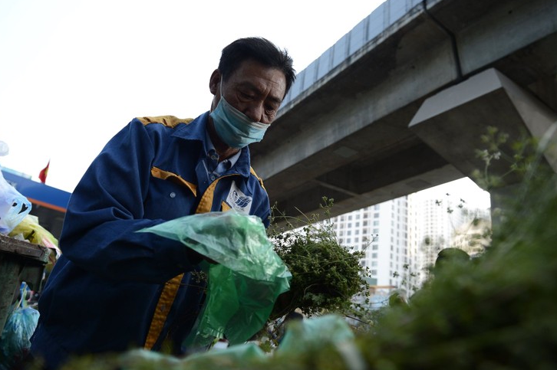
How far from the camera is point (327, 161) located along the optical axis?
26.7 ft

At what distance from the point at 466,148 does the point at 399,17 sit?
226cm

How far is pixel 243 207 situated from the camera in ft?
7.21

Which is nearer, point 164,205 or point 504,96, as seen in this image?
point 164,205

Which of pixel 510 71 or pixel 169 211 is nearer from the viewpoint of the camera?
pixel 169 211

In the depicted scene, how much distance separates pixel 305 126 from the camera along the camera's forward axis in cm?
826

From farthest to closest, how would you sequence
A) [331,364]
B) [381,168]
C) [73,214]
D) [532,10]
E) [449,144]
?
[381,168] > [449,144] > [532,10] > [73,214] > [331,364]

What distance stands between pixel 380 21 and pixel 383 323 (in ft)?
21.4

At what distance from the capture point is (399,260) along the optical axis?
70390mm

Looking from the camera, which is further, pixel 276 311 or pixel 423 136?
pixel 423 136

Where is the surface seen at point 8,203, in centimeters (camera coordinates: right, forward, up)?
(-191, 264, -13)

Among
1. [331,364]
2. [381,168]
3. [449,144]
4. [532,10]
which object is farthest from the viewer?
[381,168]

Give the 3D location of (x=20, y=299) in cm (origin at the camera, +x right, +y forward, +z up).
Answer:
(-246, 356, -110)

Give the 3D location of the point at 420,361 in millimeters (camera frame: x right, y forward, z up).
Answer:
(143, 382, -177)

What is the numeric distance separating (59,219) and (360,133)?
449 inches

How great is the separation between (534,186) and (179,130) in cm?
175

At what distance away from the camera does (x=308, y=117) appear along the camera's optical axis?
8012 millimetres

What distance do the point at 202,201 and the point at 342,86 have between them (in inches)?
220

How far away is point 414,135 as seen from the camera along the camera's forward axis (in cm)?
739

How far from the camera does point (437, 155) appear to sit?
7.84 meters

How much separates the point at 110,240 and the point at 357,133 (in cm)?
614

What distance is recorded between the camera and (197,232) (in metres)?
1.31

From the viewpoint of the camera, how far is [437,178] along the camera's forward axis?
8.25 metres
